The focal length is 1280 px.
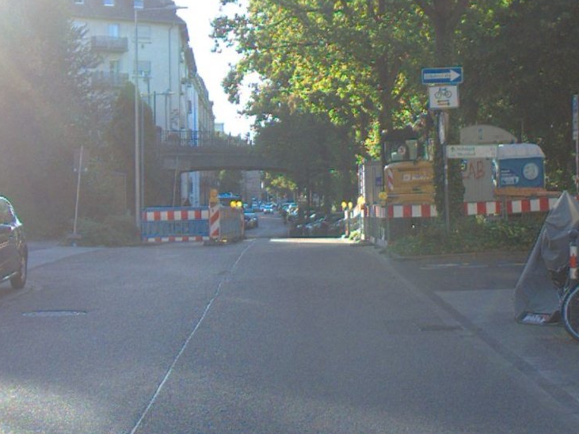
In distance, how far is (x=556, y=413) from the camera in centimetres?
869

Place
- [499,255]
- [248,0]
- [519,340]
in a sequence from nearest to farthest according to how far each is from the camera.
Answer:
[519,340] < [499,255] < [248,0]

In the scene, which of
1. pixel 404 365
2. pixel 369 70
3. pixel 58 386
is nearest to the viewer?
pixel 58 386

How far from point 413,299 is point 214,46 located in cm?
2383

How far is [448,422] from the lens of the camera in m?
8.31

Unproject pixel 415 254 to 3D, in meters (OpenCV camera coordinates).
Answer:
(2.45, 0.69, 24.88)

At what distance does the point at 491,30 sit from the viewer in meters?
37.1

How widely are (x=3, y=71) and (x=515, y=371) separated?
109ft

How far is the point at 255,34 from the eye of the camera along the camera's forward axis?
41.3 metres

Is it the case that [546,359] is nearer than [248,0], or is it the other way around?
[546,359]

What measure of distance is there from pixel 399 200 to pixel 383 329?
691 inches

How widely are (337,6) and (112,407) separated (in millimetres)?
32815

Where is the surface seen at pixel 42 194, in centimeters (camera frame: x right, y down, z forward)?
(-918, -82, 4771)

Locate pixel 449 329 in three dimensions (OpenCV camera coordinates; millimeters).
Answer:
(1724, 1160, 13776)

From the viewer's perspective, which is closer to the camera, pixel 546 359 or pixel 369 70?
pixel 546 359

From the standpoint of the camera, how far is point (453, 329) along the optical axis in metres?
13.8

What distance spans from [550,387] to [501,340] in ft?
10.0

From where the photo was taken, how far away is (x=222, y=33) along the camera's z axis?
40.2m

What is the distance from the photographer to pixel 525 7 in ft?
152

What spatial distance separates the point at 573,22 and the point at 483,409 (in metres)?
33.3

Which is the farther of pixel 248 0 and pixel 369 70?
pixel 369 70

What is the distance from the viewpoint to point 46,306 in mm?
17513

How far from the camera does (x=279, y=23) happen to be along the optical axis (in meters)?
39.5
